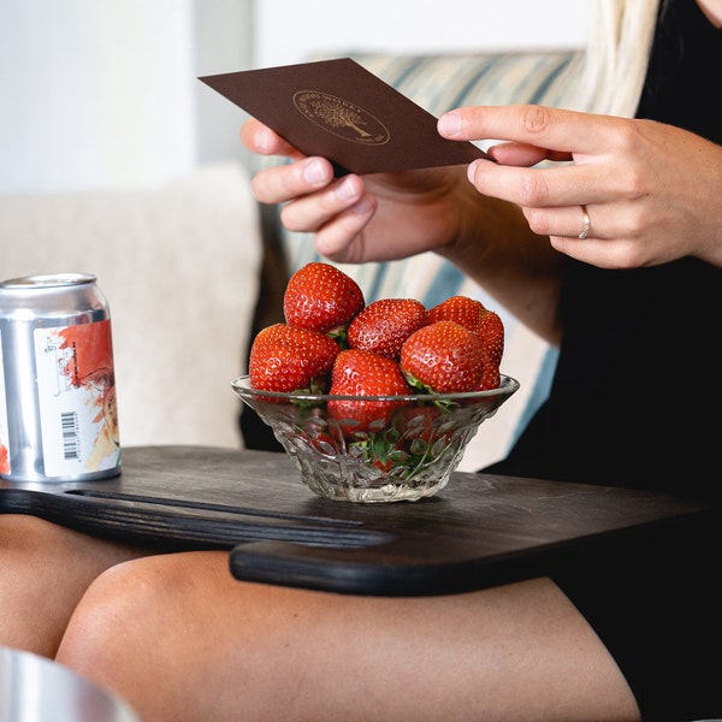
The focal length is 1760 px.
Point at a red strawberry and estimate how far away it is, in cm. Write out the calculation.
Location: (290, 359)
Edges: (248, 362), (337, 354)
Size in pixels = sqrt((337 - 248)^2 + (362 - 354)^2) = 89 px
Physical size: about 4.6 cm
Depth = focal length * physical size / size in pixels = 1760 * 4.6 / 89 = 91.0 cm
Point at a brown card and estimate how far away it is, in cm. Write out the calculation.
Location: (342, 116)
Edges: (202, 77), (484, 157)
Size in pixels = sqrt((484 - 202)^2 + (157 - 77)^2) = 293 px
Physical size: about 16.0 cm
Depth = focal length * physical size / size in pixels = 1760 * 16.0 / 293 = 96.1 cm
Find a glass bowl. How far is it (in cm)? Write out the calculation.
Location: (376, 442)
Edges: (274, 435), (472, 437)
Size in pixels = sqrt((472 - 274)^2 + (437 - 435)^2) = 198 px
Physical size: about 10.0 cm
Depth = focal length * physical size / size in pixels = 1760 * 10.0 / 198 = 88.9 cm
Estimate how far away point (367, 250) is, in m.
1.197
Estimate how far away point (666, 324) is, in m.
1.091
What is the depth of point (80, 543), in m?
0.964
